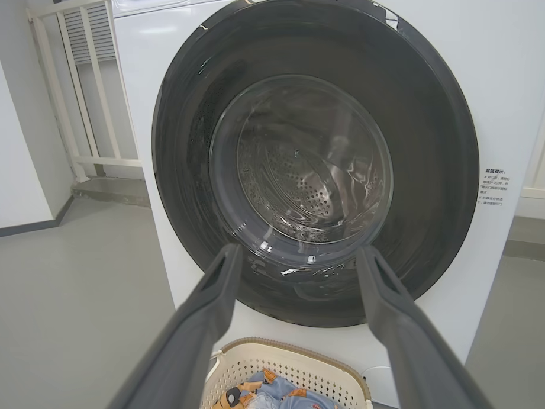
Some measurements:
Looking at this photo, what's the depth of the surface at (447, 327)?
approx. 417mm
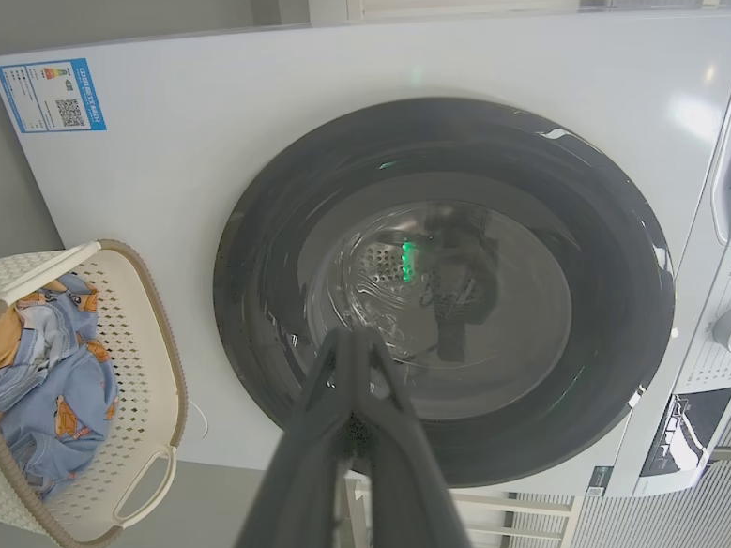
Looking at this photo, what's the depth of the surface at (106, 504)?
approx. 495mm
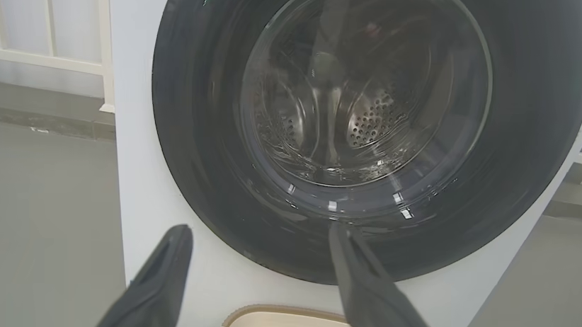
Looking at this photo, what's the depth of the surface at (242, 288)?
approx. 539mm
